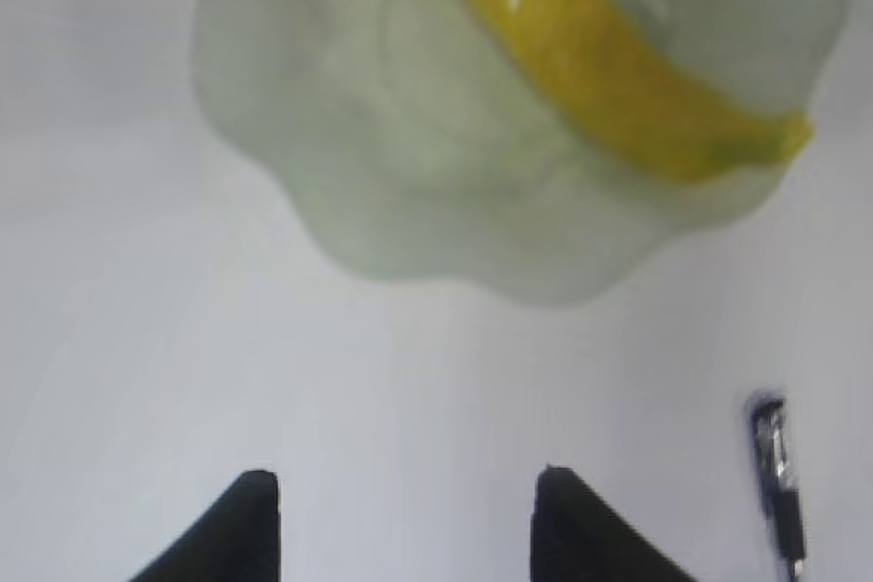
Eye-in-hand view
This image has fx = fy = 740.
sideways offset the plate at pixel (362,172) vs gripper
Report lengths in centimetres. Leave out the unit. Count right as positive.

-1.6

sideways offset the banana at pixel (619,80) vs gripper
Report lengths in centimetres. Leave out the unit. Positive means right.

+7.4

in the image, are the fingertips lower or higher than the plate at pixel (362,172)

lower

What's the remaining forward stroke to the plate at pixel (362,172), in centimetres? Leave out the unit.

19.5

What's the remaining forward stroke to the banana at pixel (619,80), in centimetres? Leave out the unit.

16.5

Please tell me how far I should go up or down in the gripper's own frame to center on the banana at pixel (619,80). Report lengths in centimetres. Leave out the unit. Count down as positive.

-6.0

